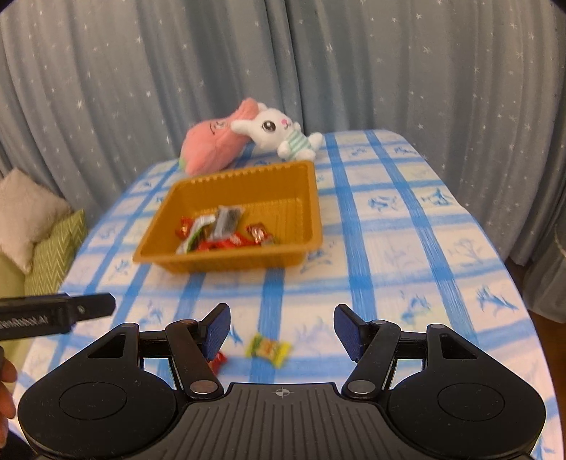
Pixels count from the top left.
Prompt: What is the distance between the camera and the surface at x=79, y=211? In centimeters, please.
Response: 87.5

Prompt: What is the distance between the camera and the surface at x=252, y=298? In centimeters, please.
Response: 33.9

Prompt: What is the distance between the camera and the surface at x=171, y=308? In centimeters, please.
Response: 34.4

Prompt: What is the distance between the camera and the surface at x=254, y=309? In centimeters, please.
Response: 32.5

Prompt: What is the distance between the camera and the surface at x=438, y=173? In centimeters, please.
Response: 81.1

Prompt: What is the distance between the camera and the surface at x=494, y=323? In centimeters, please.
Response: 23.2

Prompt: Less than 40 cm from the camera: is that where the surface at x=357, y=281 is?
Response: yes

